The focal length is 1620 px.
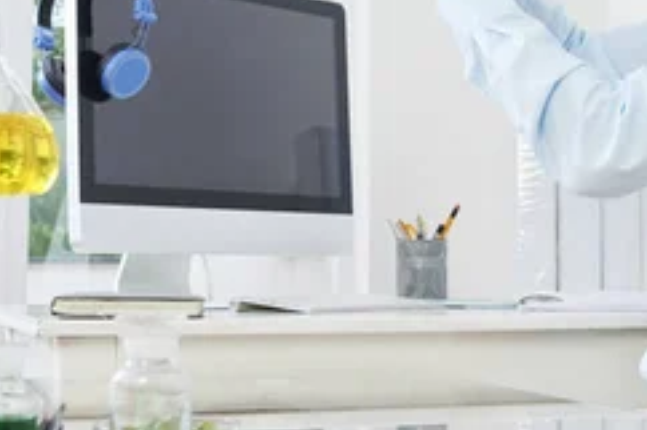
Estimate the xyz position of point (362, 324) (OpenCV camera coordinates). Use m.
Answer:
(0.04, 0.12, 1.85)

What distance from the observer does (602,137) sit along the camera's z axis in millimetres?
1653

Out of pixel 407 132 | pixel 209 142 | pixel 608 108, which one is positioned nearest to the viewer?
pixel 608 108

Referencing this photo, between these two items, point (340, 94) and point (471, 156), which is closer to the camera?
point (340, 94)

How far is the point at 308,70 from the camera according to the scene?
2510 mm

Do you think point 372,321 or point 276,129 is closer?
point 372,321

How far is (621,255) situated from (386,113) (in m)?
0.70

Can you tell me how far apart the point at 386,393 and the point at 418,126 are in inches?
50.7

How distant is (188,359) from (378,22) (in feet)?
4.66

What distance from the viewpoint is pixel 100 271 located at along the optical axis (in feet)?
10.6

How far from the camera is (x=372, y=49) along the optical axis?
3.11 metres

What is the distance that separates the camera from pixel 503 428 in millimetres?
1056

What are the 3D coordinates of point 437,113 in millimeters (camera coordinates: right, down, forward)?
(219, -196, 3119)

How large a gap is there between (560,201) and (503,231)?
53cm

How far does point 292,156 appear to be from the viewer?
2.45 m

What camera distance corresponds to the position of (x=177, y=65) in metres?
2.30

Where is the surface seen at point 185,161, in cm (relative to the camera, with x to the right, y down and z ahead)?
(-19, -7, 228)

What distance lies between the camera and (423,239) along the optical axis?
2573 mm

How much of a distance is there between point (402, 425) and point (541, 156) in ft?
2.33

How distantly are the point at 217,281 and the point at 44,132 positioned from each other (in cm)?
221

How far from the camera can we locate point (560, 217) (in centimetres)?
258

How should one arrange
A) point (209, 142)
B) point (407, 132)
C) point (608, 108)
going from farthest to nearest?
1. point (407, 132)
2. point (209, 142)
3. point (608, 108)

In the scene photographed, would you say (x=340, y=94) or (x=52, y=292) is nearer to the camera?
(x=340, y=94)
